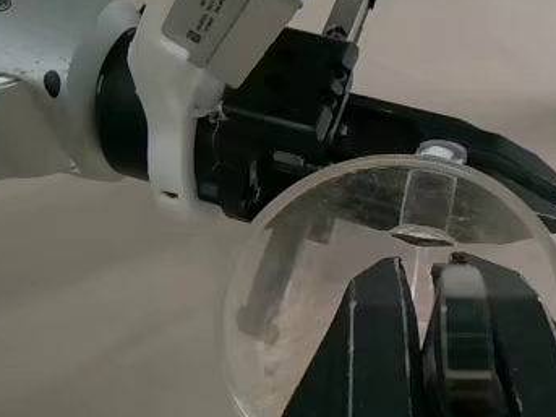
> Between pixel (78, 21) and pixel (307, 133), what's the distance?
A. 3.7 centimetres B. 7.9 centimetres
B
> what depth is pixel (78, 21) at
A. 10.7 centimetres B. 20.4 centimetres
B
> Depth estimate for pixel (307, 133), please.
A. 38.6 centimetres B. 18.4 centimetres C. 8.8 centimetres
B
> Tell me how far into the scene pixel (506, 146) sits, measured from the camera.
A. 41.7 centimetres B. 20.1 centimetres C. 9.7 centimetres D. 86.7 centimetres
B
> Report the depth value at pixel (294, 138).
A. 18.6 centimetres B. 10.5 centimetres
A
